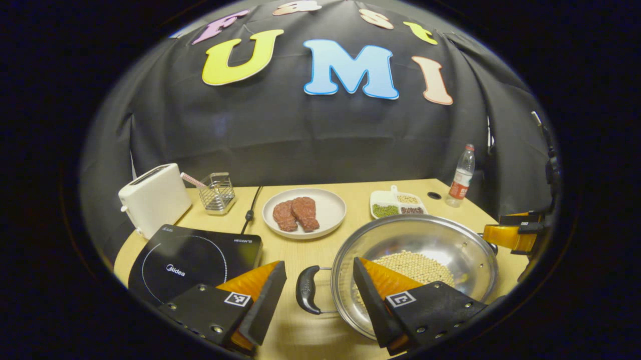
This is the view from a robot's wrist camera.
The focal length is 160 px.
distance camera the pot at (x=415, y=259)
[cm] 22.0
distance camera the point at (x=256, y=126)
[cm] 50.6
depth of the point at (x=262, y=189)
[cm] 55.9
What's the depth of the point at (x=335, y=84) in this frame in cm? 46.8
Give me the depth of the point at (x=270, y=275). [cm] 11.5
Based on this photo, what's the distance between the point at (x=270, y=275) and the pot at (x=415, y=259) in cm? 24.7
